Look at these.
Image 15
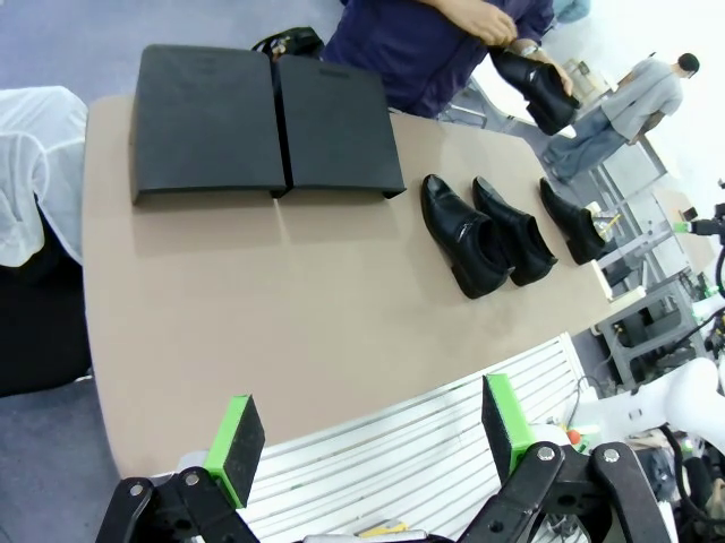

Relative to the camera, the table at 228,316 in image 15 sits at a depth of 20.7 in.
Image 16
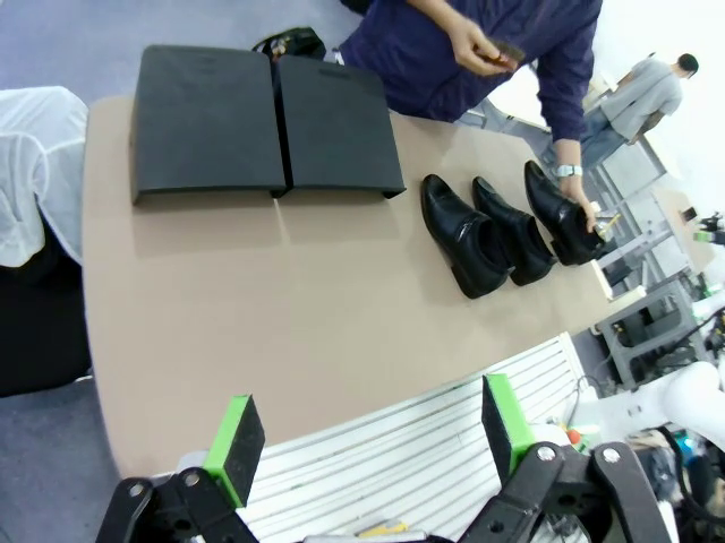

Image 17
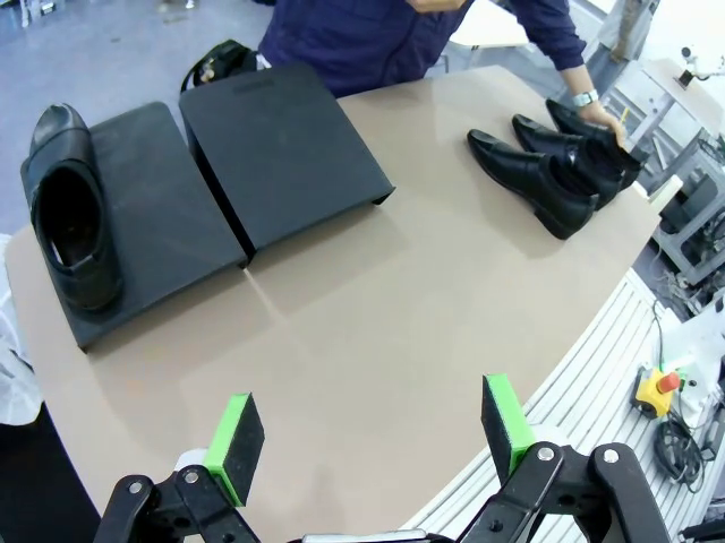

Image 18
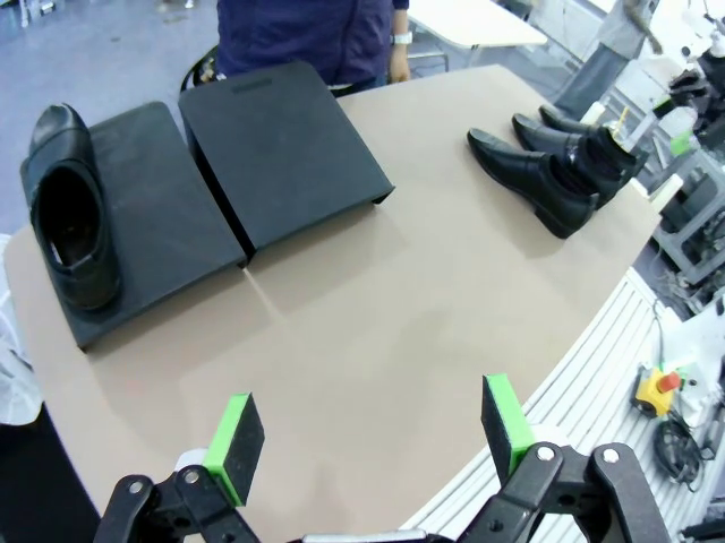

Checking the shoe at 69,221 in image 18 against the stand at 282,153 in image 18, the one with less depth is the shoe.
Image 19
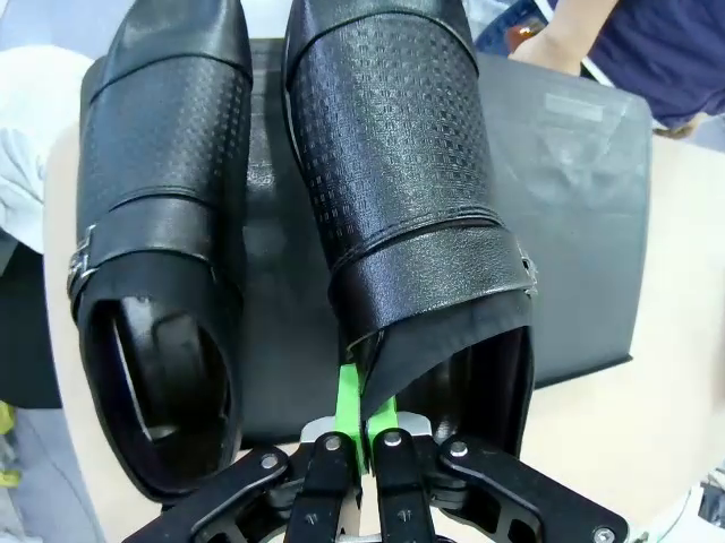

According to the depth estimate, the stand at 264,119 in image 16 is 22.9 in from the camera.
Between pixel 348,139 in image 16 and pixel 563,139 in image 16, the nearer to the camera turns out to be pixel 348,139 in image 16.
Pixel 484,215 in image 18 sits 25.9 in from the camera.
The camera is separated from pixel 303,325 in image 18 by 19.2 in.
